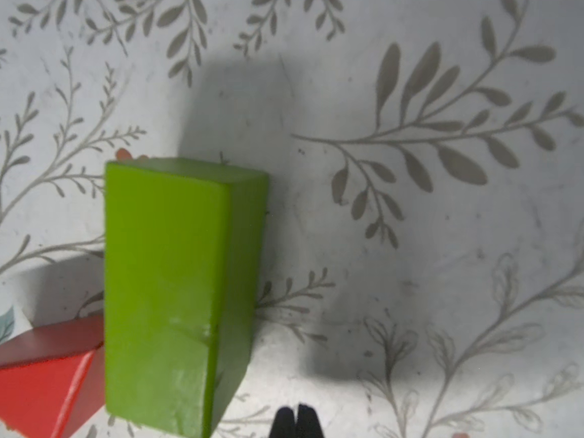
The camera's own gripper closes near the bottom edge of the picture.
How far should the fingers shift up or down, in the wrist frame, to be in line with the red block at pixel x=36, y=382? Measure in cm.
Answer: Up 1.2 centimetres
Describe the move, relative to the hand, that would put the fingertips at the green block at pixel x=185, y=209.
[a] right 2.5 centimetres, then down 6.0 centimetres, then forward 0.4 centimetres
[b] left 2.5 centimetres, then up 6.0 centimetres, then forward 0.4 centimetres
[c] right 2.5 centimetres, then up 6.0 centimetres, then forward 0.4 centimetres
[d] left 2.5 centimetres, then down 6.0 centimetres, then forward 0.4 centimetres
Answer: [b] left 2.5 centimetres, then up 6.0 centimetres, then forward 0.4 centimetres
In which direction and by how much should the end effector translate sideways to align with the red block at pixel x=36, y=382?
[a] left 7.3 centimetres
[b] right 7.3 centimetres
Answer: [a] left 7.3 centimetres
